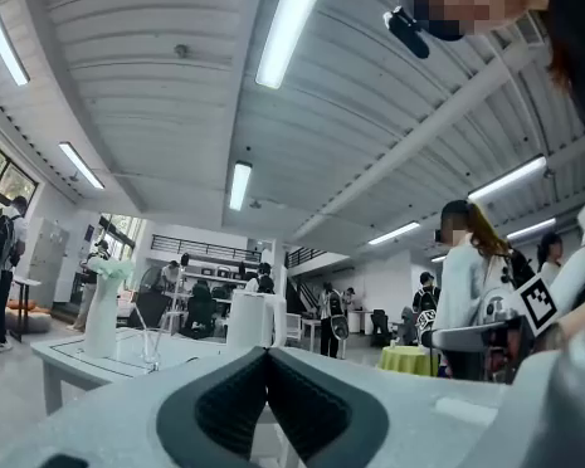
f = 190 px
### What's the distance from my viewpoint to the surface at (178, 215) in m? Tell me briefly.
Maybe 4.10 meters.

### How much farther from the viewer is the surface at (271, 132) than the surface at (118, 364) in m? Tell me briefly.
Roughly 1.90 meters farther from the camera.

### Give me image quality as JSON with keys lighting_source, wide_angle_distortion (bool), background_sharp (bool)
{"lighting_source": "ceiling tube lights plus some window light", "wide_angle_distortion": true, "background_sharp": false}

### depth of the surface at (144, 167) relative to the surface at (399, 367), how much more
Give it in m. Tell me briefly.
It's 1.29 meters deeper.

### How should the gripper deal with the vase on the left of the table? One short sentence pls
Grip it gently around the body and keep it upright so it doesn't tip or crush the flowers.

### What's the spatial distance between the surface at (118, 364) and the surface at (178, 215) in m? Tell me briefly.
My estimate is 4.48 meters.

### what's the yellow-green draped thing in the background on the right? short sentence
It looks like a table covered with a yellow-green cloth.

